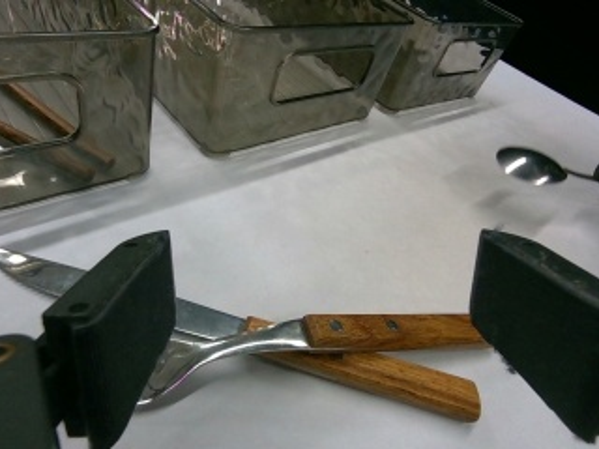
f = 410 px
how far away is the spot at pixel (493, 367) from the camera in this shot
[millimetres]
Roughly 184 millimetres
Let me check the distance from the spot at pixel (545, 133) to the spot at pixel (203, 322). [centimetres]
Roughly 40.0 centimetres
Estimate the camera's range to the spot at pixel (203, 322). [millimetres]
Roughly 157 millimetres
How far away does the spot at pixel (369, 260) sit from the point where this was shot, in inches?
Roughly 8.3 inches
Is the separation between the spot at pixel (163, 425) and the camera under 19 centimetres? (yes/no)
Yes
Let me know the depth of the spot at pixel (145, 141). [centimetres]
Roughly 19.5 centimetres
